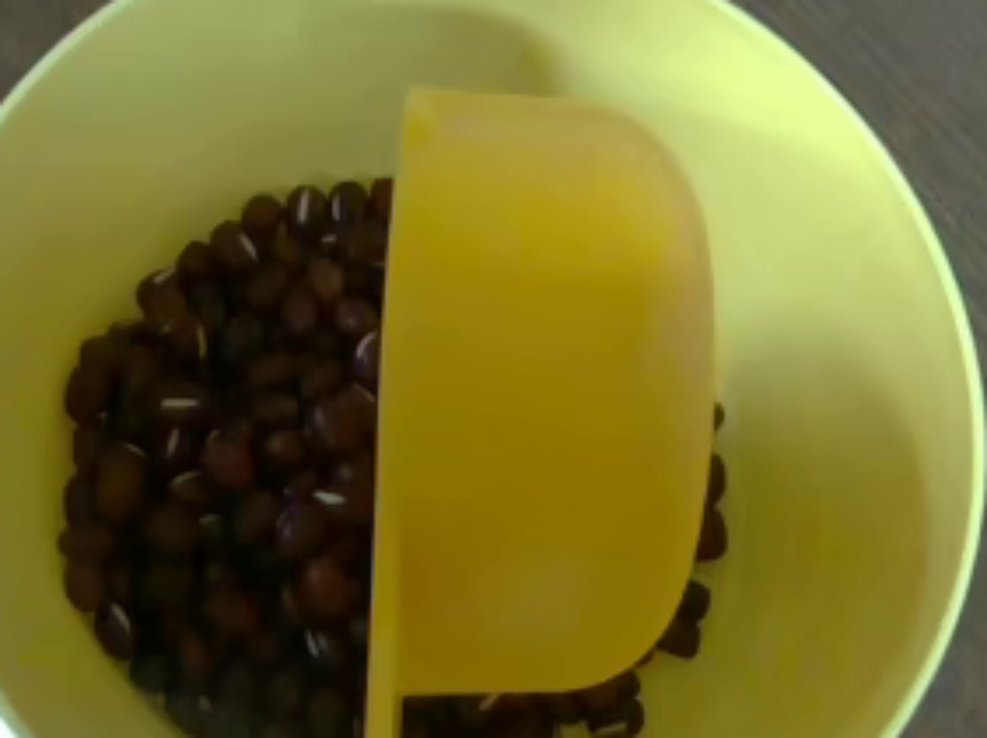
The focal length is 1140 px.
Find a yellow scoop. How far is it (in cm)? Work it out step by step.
Location: (544, 362)
Opposite edges: (533, 690), (561, 100)
Apparent size = √((561 − 533)² + (690 − 100)²) = 591 px
Actual size ≈ 6.1 cm
Depth = focal length × actual size / apparent size = 1140 × 6.1 / 591 = 11.8 cm
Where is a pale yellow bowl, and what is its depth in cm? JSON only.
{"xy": [218, 92], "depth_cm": 14.6}
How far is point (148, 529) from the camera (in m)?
0.15
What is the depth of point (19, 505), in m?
0.13
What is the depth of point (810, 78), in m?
0.14
